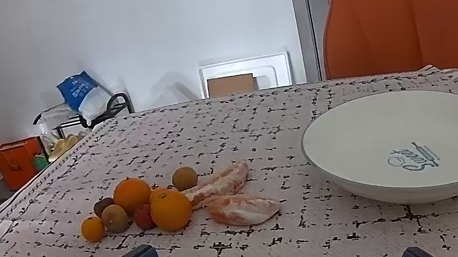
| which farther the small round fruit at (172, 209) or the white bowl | The white bowl. |
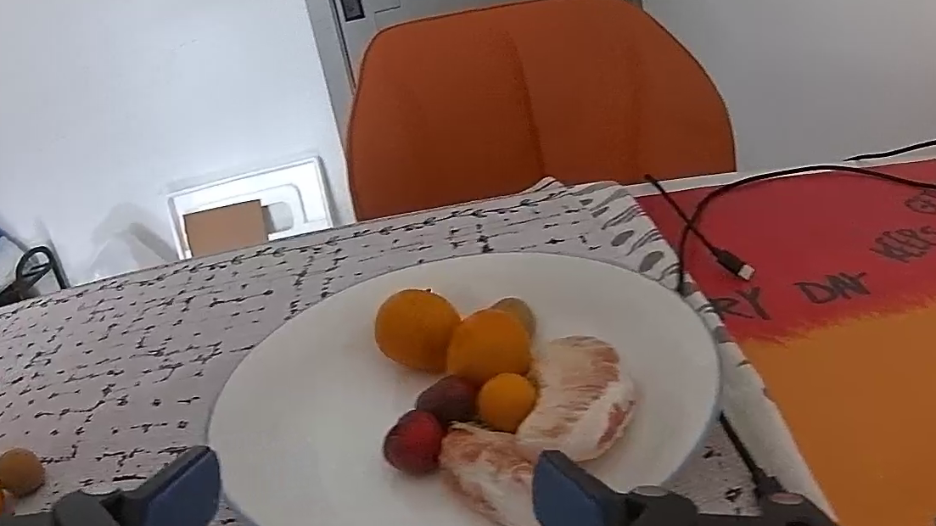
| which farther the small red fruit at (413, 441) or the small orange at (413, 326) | The small orange. |
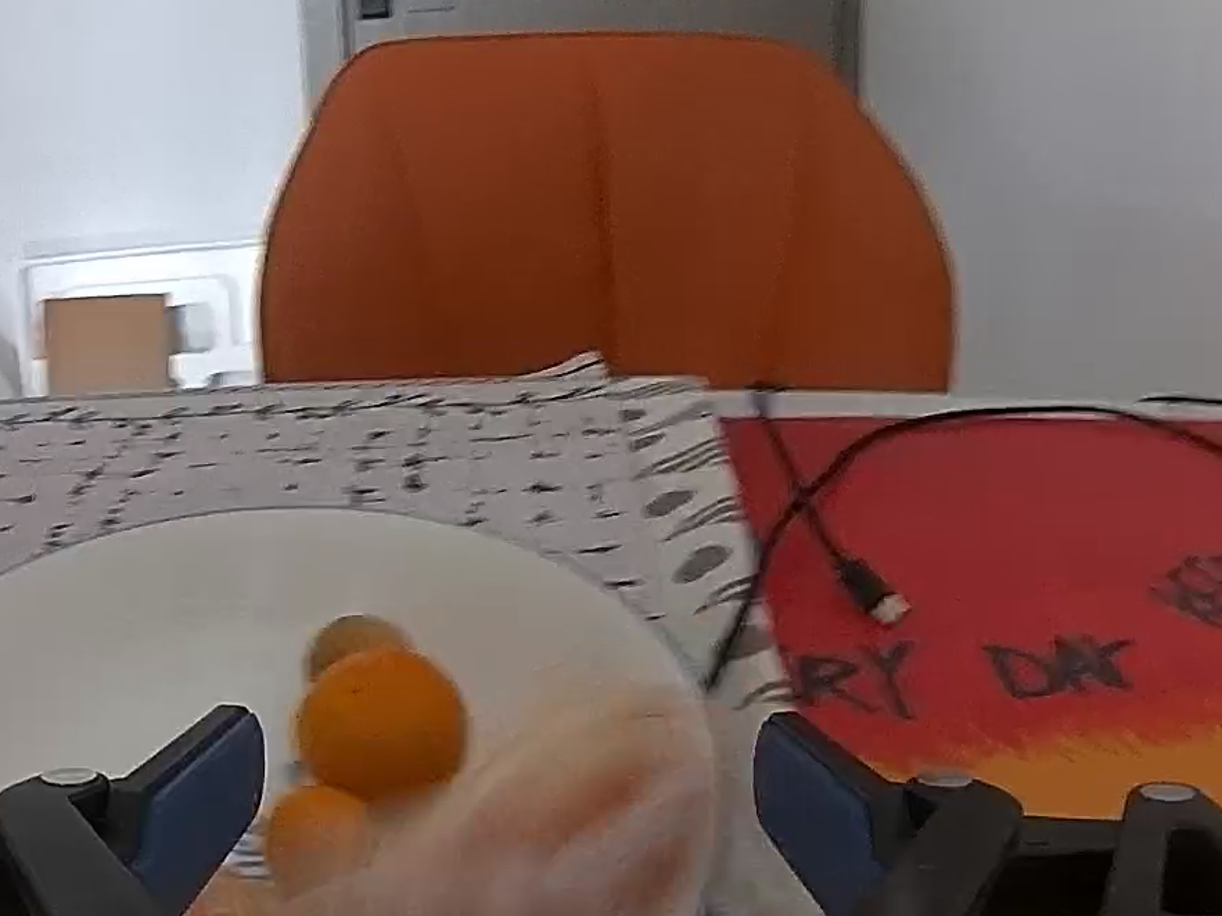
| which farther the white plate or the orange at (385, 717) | The white plate. |
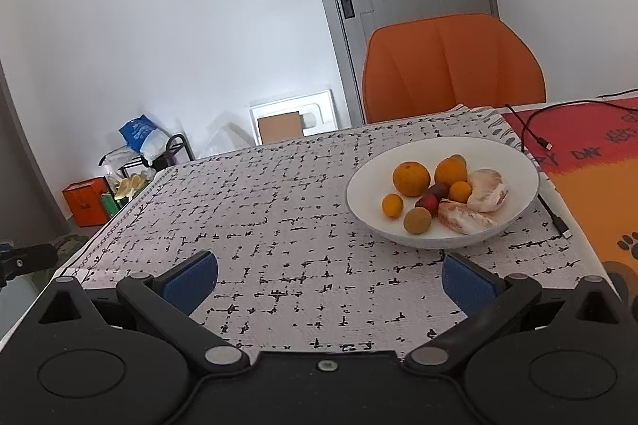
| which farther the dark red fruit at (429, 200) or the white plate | The white plate. |
